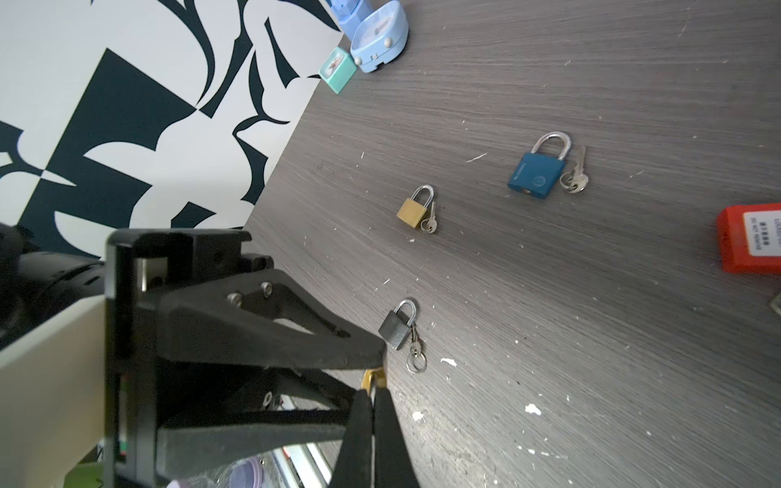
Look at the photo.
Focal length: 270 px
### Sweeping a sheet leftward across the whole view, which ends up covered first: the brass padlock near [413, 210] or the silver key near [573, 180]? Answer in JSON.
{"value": "the silver key"}

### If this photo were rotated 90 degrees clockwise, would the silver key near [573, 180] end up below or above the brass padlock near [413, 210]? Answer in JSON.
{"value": "below"}

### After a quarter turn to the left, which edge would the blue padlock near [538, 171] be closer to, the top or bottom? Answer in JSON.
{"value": "top"}

